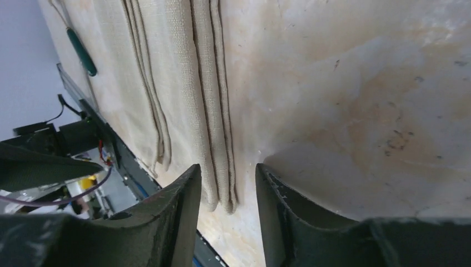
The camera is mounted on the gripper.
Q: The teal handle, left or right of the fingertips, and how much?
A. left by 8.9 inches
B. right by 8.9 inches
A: A. left by 8.9 inches
